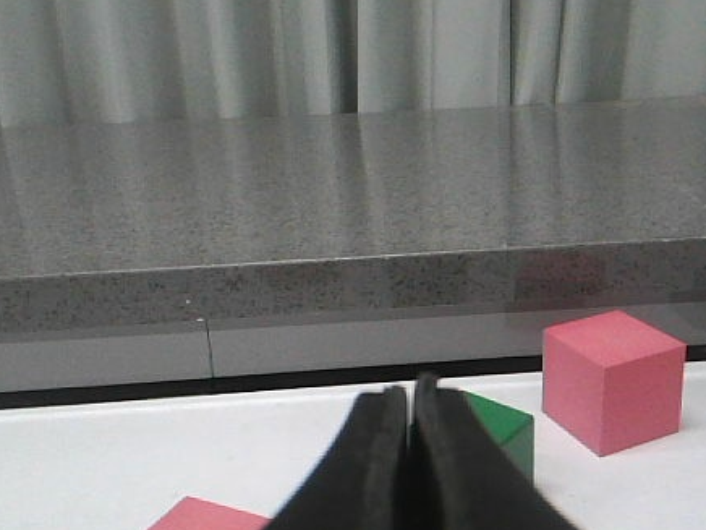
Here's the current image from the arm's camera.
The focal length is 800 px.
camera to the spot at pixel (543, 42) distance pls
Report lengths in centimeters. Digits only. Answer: 106.2
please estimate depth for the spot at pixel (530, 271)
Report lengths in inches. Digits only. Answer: 21.1
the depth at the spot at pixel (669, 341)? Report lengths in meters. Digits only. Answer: 0.466
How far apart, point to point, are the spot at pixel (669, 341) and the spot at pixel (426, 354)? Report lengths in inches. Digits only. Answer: 6.7
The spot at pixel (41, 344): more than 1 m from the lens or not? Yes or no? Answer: No
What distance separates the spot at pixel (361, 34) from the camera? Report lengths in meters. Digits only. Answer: 1.069
